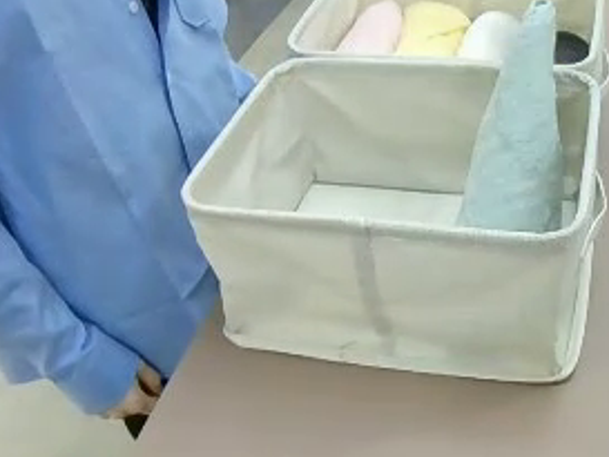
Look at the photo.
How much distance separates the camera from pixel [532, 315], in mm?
Somewhere near 518mm.
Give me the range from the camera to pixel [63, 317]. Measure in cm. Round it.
80cm from the camera.
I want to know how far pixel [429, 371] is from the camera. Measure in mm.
588mm, roughly.
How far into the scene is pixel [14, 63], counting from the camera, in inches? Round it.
Depth: 27in.
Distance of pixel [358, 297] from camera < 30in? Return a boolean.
true
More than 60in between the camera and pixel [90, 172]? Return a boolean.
false
